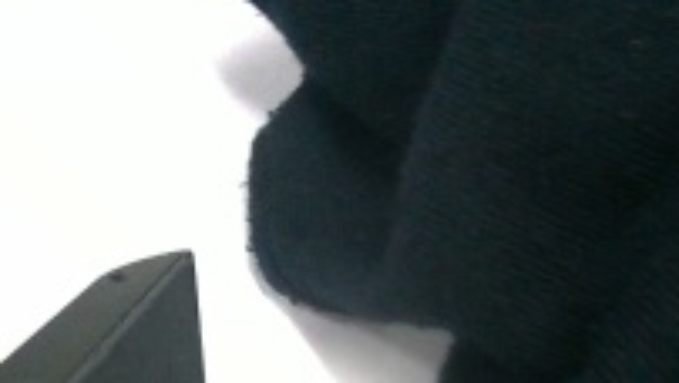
From the viewpoint of this photo, the point at (65, 149) is twenty-one centimetres away.
The range from the camera to the point at (636, 354) is ten centimetres.
The camera sees the point at (126, 115) at a depth of twenty-one centimetres.
The distance between the lens and the point at (411, 68) is fifteen centimetres.
The real-world distance between the point at (65, 149) and the point at (411, 68) is approximately ten centimetres.
